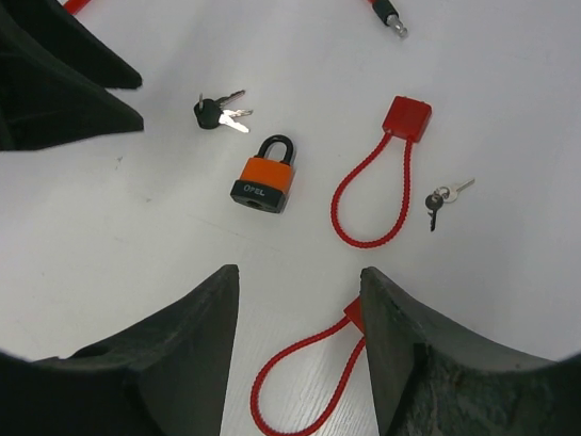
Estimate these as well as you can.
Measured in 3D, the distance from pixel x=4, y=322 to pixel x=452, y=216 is 423 mm.
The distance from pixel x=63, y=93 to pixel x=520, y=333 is 348 mm.
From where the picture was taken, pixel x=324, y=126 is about 391 mm away.
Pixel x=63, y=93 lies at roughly 249 mm from the camera.
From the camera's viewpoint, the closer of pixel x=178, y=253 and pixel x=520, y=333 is pixel x=520, y=333.
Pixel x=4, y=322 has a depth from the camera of 400 mm.
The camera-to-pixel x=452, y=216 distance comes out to 339 mm.
